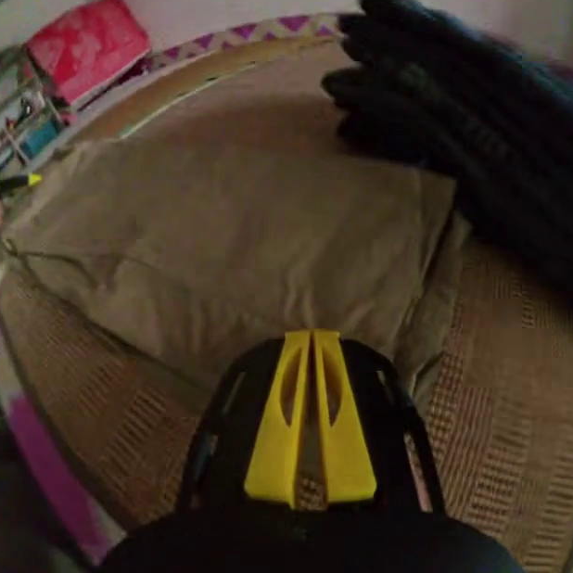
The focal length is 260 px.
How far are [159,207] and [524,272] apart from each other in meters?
0.441

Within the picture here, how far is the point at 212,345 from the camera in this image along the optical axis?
0.207 m

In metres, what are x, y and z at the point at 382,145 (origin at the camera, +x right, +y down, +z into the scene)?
(0.110, -0.176, 0.288)

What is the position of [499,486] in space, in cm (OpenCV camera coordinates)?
(14.9, 13.4, 10.8)

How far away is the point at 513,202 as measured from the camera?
183 millimetres

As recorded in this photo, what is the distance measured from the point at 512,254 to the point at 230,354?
0.953 feet

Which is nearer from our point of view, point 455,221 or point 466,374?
point 466,374

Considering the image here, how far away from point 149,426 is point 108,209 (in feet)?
1.166

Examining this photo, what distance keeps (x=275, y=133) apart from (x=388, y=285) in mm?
332

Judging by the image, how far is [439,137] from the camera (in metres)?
0.220

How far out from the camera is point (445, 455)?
133 millimetres

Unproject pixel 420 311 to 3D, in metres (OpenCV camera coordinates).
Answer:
(0.106, 0.018, 0.192)

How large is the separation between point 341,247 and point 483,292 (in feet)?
0.449

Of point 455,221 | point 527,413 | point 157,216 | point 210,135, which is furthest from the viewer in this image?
point 210,135

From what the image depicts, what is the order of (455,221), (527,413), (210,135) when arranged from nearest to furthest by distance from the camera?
(527,413), (455,221), (210,135)

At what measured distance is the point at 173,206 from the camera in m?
0.330

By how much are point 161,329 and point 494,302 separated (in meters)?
0.300

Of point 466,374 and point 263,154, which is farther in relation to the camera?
point 263,154

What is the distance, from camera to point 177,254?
275 mm

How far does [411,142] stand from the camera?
0.828 feet

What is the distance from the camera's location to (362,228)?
0.248 metres

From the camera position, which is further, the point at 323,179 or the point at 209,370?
the point at 323,179

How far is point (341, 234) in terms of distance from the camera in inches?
9.79
